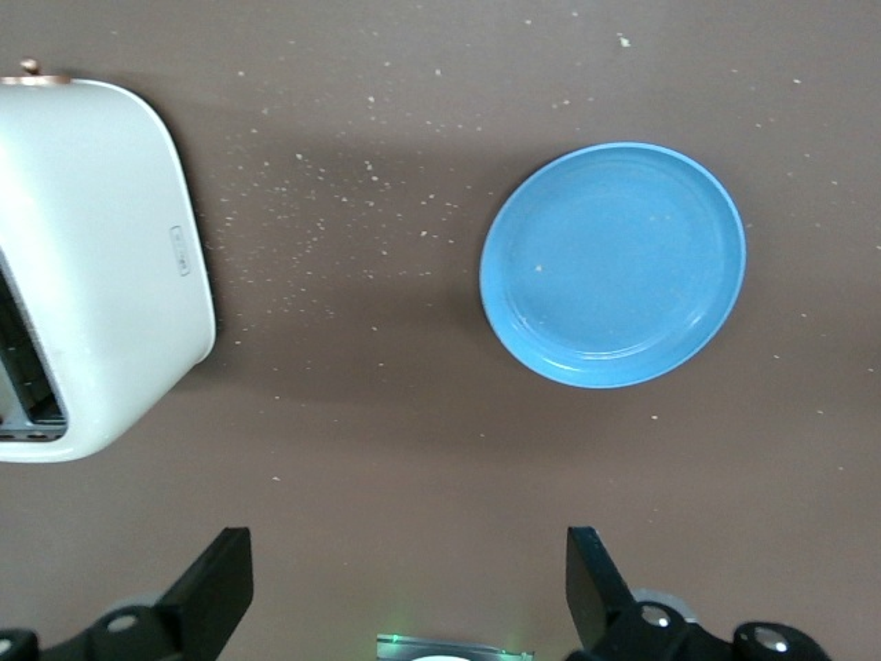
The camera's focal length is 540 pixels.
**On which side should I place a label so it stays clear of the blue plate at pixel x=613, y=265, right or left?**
left

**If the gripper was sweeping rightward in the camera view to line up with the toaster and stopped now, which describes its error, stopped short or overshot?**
overshot

